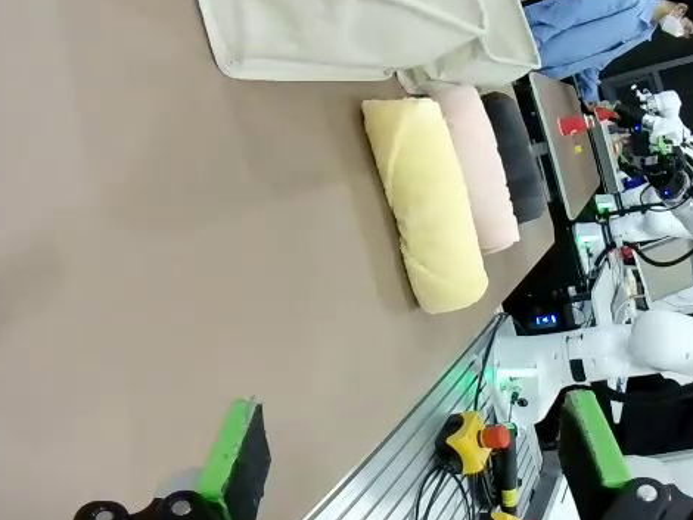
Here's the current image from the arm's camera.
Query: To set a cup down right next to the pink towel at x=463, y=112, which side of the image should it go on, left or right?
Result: Right
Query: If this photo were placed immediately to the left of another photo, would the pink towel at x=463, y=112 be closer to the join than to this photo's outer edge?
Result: Yes
